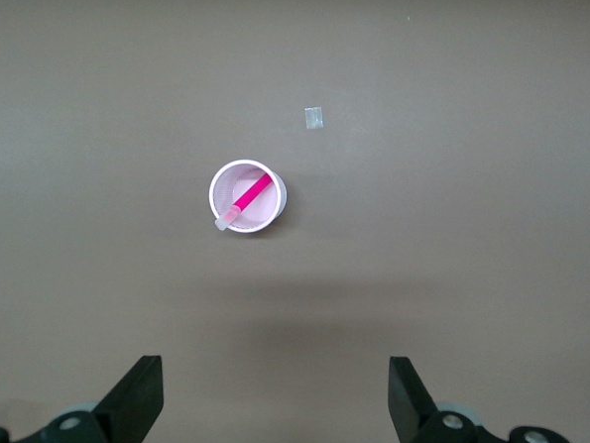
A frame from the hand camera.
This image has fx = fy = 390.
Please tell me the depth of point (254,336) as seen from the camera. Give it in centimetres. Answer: 58.2 cm from the camera.
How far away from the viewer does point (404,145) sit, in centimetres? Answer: Around 53.7 cm.
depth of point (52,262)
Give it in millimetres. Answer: I'd say 593 mm.
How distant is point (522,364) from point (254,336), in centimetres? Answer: The distance is about 39.8 cm.
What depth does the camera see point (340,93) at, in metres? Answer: I'd say 0.537 m.
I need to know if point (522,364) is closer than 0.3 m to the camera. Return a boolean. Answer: false
